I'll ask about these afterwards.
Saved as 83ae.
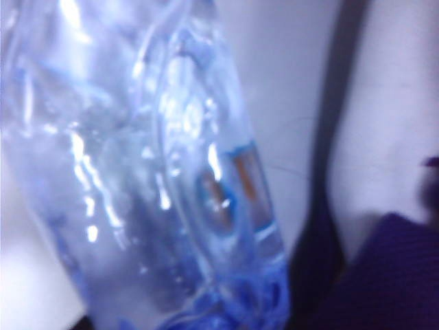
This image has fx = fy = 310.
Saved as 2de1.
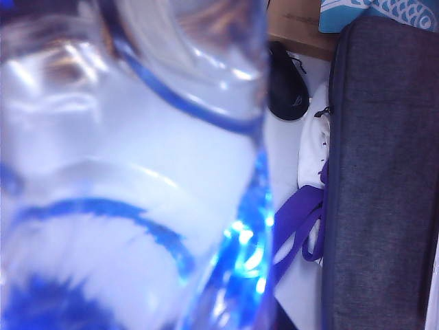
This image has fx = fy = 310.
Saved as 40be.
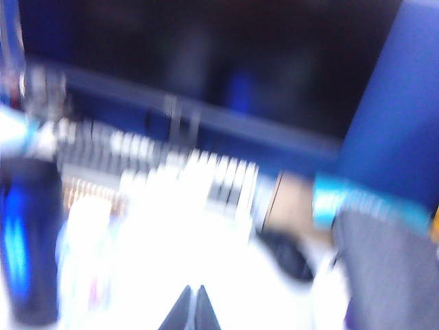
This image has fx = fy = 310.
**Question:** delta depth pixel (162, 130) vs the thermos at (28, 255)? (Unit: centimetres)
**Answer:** ~46.6 centimeters

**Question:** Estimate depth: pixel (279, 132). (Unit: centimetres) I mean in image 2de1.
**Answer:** ~46.4 centimeters

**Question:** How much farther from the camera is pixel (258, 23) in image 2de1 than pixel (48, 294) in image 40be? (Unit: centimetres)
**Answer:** 13.5 centimeters

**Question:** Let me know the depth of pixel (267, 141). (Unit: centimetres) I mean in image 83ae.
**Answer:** ~12.6 centimeters

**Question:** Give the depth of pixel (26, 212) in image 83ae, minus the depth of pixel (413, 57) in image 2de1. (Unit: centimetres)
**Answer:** -27.1 centimeters

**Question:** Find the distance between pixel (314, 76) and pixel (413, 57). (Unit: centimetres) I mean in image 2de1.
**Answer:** ~13.6 centimeters

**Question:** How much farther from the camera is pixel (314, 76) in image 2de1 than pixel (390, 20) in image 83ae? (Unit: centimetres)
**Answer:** 38.7 centimeters

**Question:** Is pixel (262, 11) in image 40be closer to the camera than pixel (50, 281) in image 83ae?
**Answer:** no

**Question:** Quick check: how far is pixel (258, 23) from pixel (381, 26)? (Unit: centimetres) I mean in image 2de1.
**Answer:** ~16.9 centimeters

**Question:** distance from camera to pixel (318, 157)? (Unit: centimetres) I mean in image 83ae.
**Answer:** ~13.0 centimeters

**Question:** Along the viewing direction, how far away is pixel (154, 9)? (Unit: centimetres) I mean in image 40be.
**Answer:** ~50.4 centimeters

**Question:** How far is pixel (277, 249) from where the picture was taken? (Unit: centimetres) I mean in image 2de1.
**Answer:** ~41.3 centimeters

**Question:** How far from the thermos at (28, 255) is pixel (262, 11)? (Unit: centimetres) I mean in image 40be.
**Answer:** ~42.7 centimeters

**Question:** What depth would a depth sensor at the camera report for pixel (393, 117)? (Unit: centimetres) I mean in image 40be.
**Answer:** ~58.6 centimeters

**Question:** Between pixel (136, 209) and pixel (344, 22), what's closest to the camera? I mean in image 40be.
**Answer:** pixel (344, 22)

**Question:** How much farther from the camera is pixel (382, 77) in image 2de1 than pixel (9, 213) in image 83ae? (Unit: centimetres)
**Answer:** 26.6 centimeters

